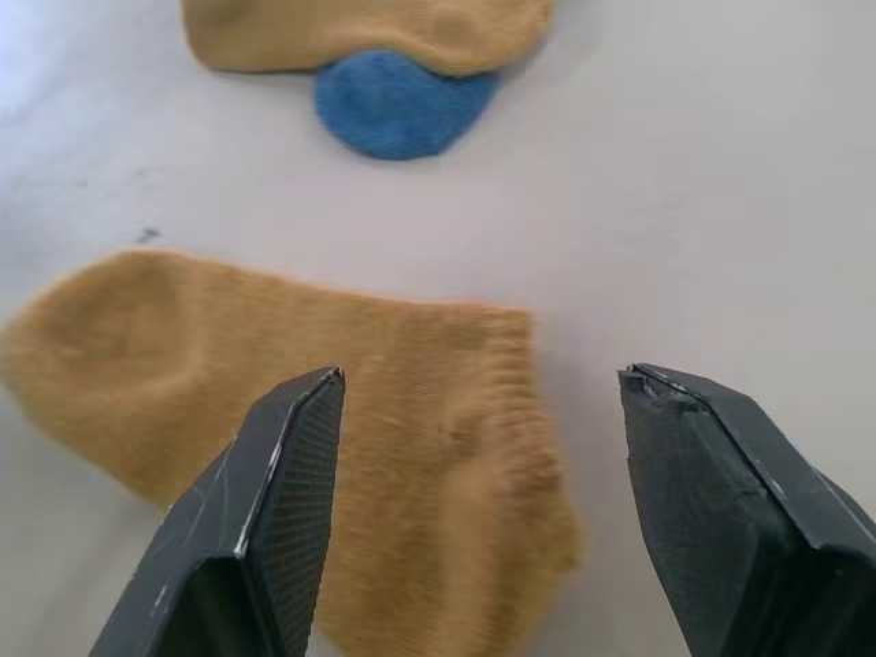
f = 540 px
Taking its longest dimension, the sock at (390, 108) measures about 65 mm.
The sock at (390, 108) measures 38 mm across.
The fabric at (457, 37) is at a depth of 211 mm.
